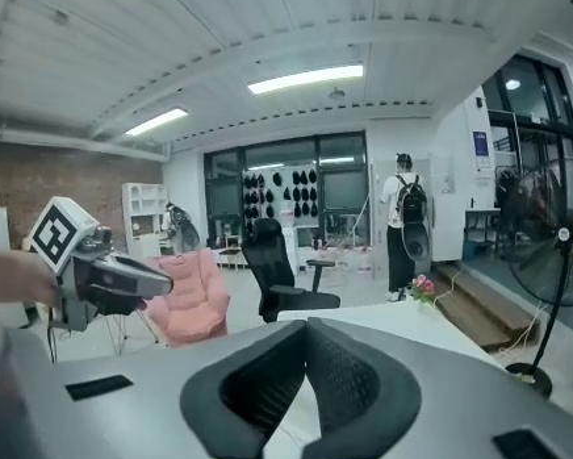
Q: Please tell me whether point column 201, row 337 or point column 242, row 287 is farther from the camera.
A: Point column 242, row 287.
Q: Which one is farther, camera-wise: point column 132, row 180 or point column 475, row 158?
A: That would be point column 132, row 180.
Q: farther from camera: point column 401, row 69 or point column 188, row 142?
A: Point column 188, row 142 sits farther back.
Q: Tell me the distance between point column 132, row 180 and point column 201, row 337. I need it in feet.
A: Close to 12 ft.
